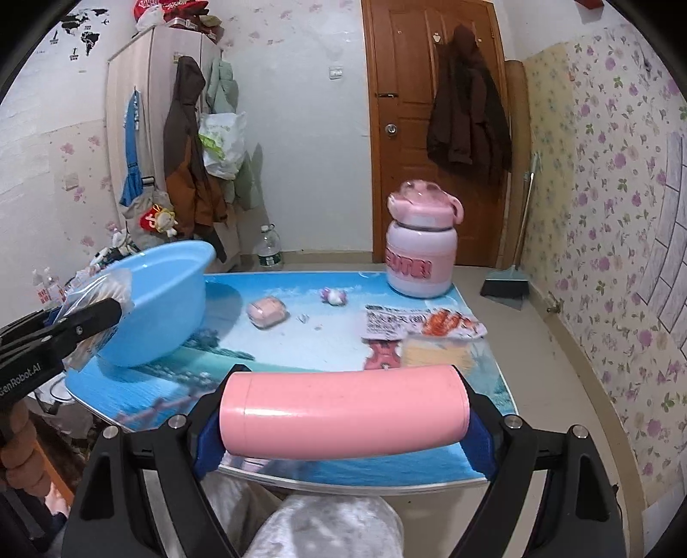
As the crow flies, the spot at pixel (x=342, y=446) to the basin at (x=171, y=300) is 253 mm.
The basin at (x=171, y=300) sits 241 mm from the camera.
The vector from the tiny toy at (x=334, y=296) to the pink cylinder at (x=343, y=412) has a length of 284 mm.
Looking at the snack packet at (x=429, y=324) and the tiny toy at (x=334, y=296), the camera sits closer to the snack packet.
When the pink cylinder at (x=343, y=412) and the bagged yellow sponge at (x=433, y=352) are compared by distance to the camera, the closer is the pink cylinder.
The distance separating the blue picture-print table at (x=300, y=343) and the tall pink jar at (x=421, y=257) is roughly 188 mm.
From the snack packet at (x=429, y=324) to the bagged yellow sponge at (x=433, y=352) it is 59 mm.
